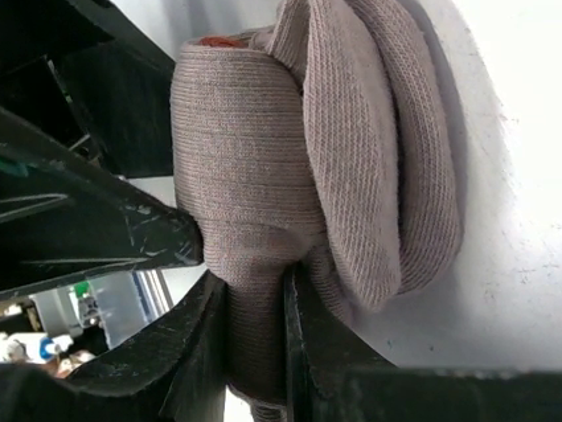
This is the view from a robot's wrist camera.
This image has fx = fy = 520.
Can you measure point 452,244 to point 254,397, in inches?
2.9 in
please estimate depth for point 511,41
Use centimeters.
8.4 cm
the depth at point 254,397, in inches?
1.6 in
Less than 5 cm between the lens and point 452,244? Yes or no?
no
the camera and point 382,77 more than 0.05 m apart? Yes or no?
yes
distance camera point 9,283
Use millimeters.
148 mm
